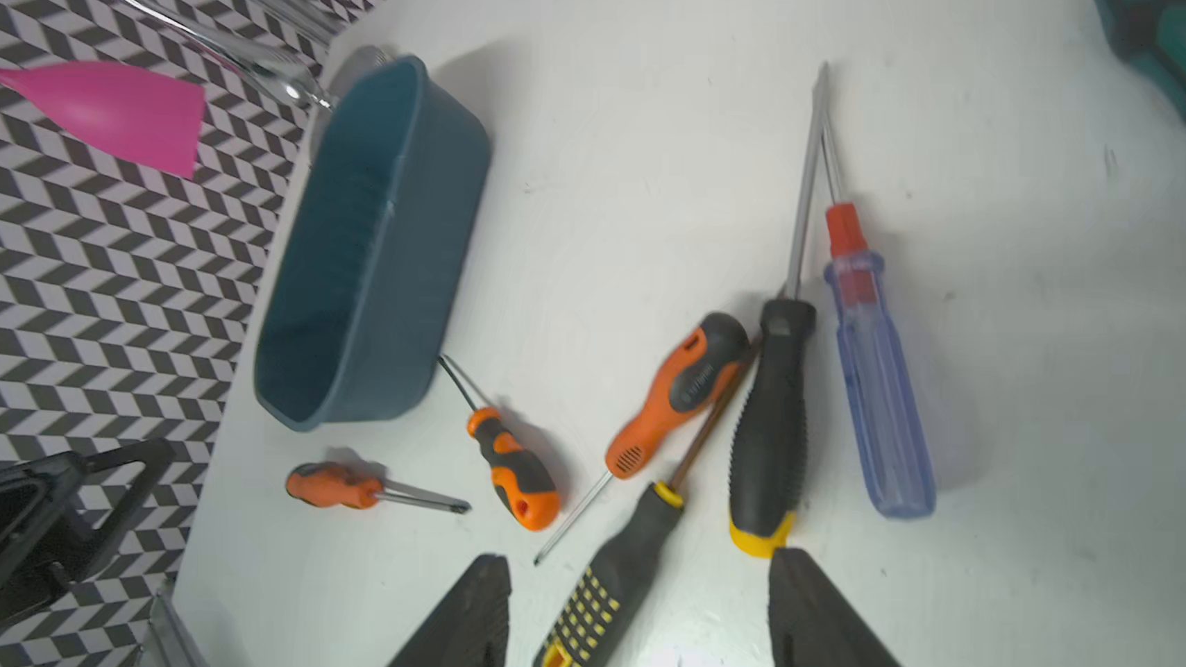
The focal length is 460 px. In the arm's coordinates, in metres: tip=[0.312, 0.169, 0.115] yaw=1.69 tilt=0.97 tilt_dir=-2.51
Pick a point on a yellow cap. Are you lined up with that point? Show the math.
Yellow cap: pixel (757, 544)
Where the gripper would land if it went straight down: (758, 535)
Gap right in the image ~ -0.002 m
Gap up in the image ~ -0.003 m
Image right, in the arm's axes = (cos(yaw), sin(yaw)) = (cos(1.69), sin(1.69)) = (-0.119, 0.993)
Image up, in the arm's axes = (-sin(yaw), cos(yaw)) = (-0.993, -0.119)
Move = gap right * image right + gap up * image up = -0.002 * (-0.119, 0.993) + (-0.003) * (-0.993, -0.119) = (0.003, -0.002) m
Goal = tip + move = (0.312, 0.169) + (0.003, -0.002) = (0.315, 0.167) m
Distance to move = sqrt(0.003**2 + (-0.002)**2) = 0.004 m
Lined up (within 0.02 m)? 0.004 < 0.02, so yes
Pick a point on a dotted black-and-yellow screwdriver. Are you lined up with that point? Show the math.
Dotted black-and-yellow screwdriver: pixel (586, 616)
Where the gripper would land if it went straight down: (758, 535)
Gap right in the image ~ -0.074 m
Gap up in the image ~ -0.033 m
Image right, in the arm's axes = (cos(yaw), sin(yaw)) = (cos(1.69), sin(1.69)) = (-0.119, 0.993)
Image up, in the arm's axes = (-sin(yaw), cos(yaw)) = (-0.993, -0.119)
Move = gap right * image right + gap up * image up = -0.074 * (-0.119, 0.993) + (-0.033) * (-0.993, -0.119) = (0.042, -0.070) m
Goal = tip + move = (0.312, 0.169) + (0.042, -0.070) = (0.354, 0.099) m
Distance to move = sqrt(0.042**2 + (-0.070)**2) = 0.082 m
Lined up (within 0.02 m)? 0.082 >= 0.02, so no
